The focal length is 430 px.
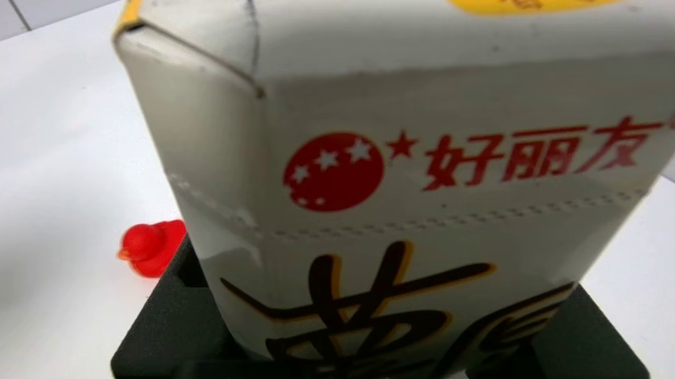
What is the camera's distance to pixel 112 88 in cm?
44.6

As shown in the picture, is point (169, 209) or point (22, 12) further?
point (22, 12)

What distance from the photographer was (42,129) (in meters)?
0.394

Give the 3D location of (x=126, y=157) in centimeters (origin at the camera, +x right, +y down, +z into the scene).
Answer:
(-19.1, -2.9, 37.5)

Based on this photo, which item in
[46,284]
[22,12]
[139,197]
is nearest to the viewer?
[46,284]

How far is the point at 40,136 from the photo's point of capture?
38.7cm

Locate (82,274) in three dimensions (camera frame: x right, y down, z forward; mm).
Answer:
(-181, 61, 294)

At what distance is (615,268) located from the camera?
1.092 ft

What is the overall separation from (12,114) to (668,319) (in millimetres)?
589

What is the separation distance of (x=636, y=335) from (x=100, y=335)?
0.354 metres

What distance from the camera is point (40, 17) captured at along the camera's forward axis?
1.706 ft

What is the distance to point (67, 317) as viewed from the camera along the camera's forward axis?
272 millimetres

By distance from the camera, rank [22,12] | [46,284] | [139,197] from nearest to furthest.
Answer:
[46,284], [139,197], [22,12]

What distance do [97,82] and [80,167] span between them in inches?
5.39

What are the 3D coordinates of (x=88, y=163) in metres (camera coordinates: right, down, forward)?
(-0.222, -0.023, 0.367)

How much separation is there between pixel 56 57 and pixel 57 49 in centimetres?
1.9

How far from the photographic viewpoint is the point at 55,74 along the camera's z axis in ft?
1.505

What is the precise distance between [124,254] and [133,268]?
16 mm

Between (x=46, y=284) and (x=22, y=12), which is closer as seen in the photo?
(x=46, y=284)

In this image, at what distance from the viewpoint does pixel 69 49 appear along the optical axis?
0.494 m

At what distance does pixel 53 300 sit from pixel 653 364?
1.302ft

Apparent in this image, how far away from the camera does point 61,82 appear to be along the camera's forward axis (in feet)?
1.469
